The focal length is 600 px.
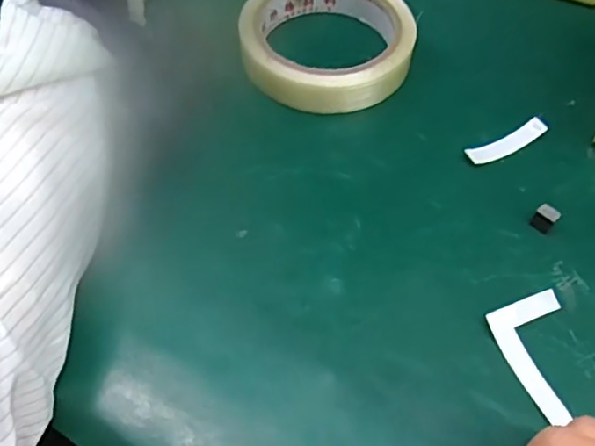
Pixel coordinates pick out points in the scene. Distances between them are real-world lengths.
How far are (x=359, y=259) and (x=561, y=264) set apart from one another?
0.312 feet

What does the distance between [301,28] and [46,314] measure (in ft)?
0.808

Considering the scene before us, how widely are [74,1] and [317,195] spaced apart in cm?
14.3

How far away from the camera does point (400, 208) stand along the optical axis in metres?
0.301

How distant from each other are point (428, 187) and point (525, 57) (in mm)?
124

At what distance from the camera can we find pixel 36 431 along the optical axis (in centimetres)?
21.7

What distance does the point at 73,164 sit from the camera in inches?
9.70

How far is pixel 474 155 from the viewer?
0.313 meters

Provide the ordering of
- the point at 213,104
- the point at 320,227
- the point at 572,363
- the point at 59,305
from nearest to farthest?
the point at 59,305
the point at 572,363
the point at 320,227
the point at 213,104

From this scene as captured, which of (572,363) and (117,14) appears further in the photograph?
(117,14)

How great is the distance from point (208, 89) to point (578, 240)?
0.668 ft

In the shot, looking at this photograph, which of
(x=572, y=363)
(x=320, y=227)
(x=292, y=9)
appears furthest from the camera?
(x=292, y=9)

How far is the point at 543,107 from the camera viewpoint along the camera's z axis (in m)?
0.339

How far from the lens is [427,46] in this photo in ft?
1.199

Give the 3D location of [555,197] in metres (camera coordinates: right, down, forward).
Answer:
(0.130, -0.013, 0.305)

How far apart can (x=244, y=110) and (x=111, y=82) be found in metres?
0.074

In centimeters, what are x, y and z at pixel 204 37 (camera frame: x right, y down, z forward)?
(-5.3, -10.6, 35.3)

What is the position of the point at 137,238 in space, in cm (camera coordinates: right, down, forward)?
(-7.2, 0.7, 27.0)

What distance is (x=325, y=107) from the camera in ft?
1.098

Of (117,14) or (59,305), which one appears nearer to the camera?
(59,305)

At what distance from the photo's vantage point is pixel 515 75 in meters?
0.358

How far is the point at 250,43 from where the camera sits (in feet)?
1.115
